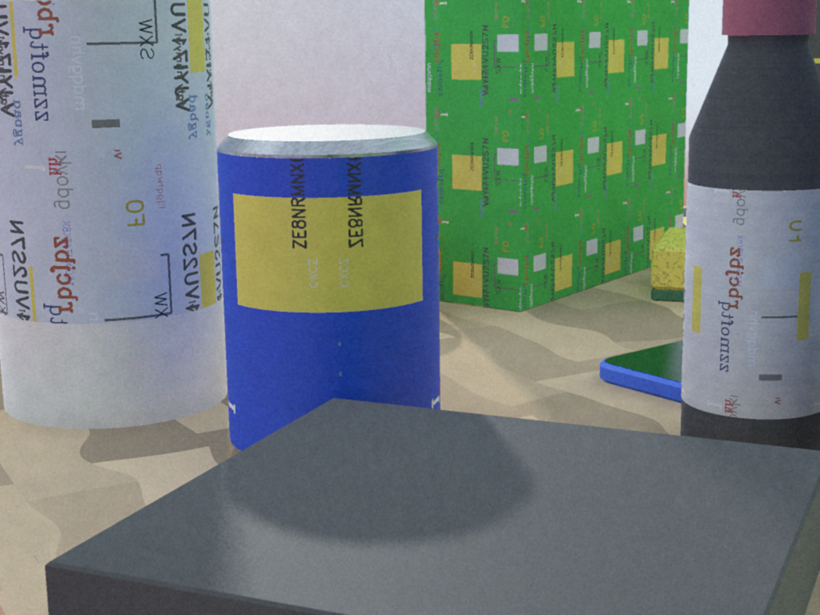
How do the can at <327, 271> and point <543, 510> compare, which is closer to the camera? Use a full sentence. In the comparison between the can at <327, 271> and point <543, 510>, the closer to the camera is point <543, 510>.
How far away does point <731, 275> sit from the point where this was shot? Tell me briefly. Looking through the camera, point <731, 275> is about 43.8 cm away.
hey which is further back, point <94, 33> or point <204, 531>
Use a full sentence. Given point <94, 33> and point <204, 531>, the farther one from the lens is point <94, 33>.
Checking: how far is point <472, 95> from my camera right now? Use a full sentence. In this image, the depth of point <472, 95> is roughly 67.5 cm.
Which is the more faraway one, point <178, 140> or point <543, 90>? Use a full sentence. Given point <178, 140> and point <543, 90>, the farther one from the lens is point <543, 90>.
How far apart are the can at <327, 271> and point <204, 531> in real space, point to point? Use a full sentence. The estimated distance from point <204, 531> to the can at <327, 271> is 12.7 cm.
